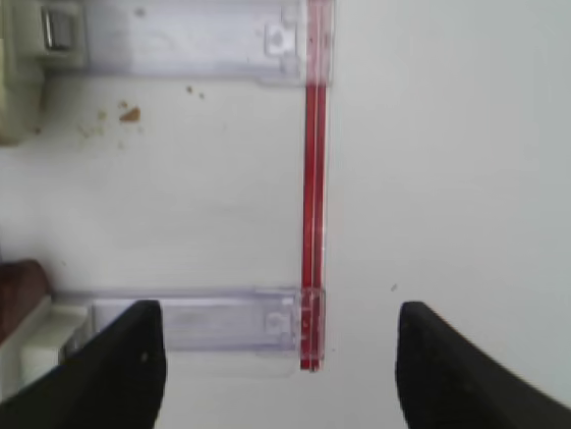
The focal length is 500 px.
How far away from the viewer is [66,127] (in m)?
0.239

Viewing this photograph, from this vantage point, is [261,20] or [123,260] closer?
[261,20]

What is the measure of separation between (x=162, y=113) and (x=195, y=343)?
0.123 metres

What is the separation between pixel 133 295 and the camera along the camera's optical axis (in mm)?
262

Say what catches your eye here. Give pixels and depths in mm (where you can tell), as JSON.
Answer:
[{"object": "clear plastic bracket", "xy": [229, 324]}, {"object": "red strip", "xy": [313, 177], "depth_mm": 251}]

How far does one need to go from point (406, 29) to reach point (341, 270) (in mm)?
124

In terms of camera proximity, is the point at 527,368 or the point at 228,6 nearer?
the point at 228,6

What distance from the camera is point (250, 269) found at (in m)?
0.262

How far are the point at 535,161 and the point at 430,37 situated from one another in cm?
8.4

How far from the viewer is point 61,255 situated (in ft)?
0.836

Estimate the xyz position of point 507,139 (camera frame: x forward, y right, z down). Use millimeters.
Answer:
(251, 111, -38)

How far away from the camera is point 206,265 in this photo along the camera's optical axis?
0.852ft

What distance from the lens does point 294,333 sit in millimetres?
272

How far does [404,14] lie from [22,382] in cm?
24.0

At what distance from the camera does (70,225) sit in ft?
0.825

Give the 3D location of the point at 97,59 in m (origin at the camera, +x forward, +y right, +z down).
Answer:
(0.232, -0.088, -0.073)

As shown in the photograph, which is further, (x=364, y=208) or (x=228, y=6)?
(x=364, y=208)

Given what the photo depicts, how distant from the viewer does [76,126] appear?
0.240m
